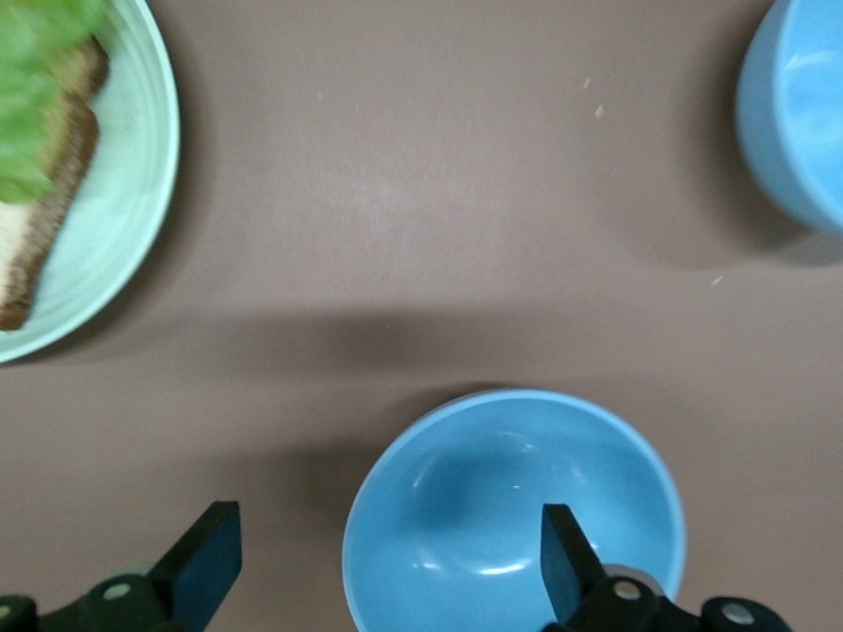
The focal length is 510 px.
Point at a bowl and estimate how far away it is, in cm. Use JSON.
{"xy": [443, 527], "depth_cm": 23.7}
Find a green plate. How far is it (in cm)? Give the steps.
Pixel: (119, 210)
Edges: (62, 336), (160, 37)
Size in the image = √((160 − 62)² + (336 − 37)²) = 315 px
Actual size ≈ 12.6 cm
Depth = focal length × actual size / size in the image = 510 × 12.6 / 315 = 20.4 cm
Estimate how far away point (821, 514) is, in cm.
26.9
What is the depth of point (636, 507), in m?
0.21
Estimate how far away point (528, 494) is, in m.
0.24
